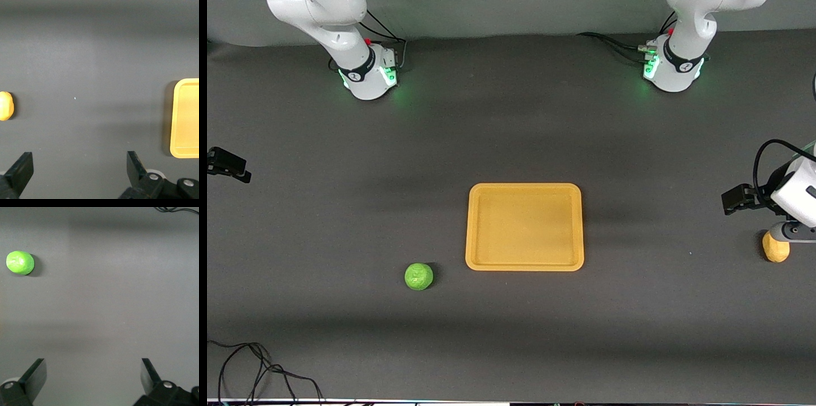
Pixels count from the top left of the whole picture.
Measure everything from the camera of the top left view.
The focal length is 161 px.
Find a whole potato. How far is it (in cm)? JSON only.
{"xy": [3, 105], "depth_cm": 48.7}
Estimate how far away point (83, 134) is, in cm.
55.1
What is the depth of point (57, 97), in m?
0.528
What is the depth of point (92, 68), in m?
0.510
